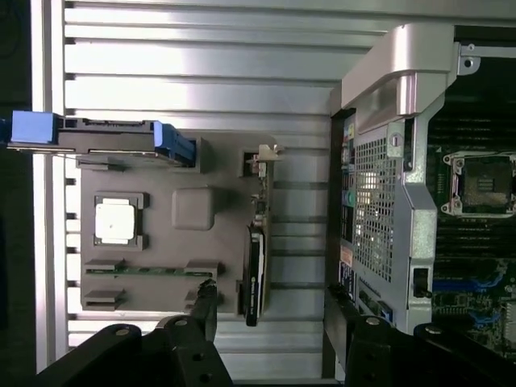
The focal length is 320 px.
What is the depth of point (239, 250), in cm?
36.9
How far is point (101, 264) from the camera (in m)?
0.345
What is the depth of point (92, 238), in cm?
35.1
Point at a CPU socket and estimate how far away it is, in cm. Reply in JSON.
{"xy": [480, 175], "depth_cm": 35.7}
